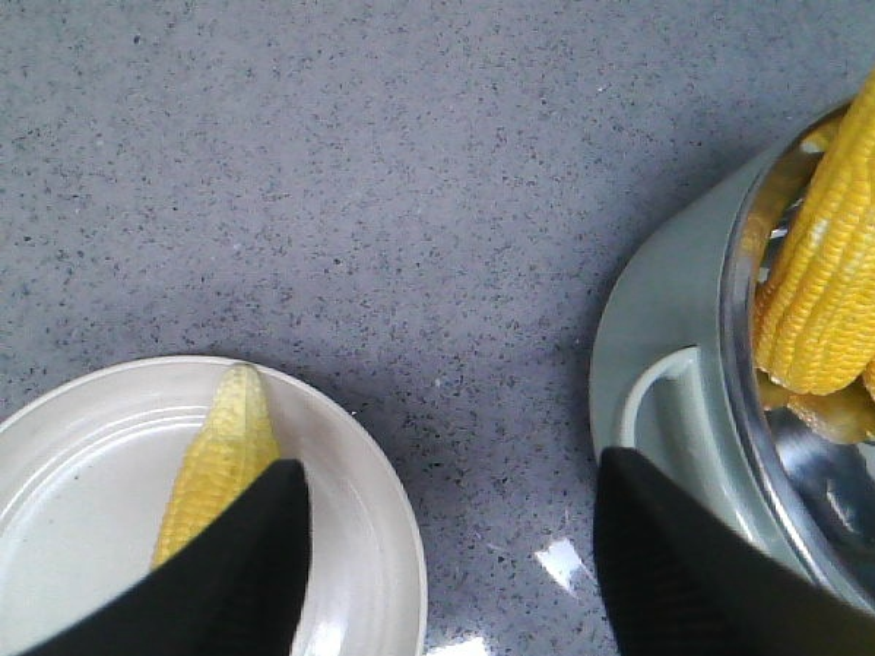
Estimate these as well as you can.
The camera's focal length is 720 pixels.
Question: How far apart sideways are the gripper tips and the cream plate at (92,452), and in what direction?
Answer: The off-center distance of the cream plate at (92,452) from the gripper centerline is 15.1 centimeters left.

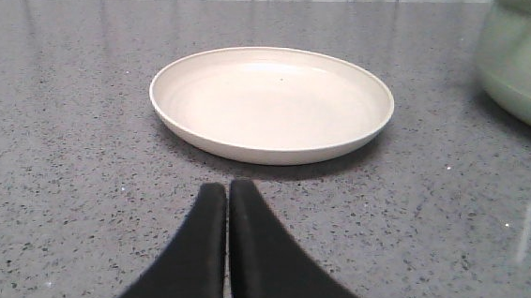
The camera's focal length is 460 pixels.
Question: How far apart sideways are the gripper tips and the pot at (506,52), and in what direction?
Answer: The off-center distance of the pot at (506,52) from the gripper centerline is 22.3 centimeters right.

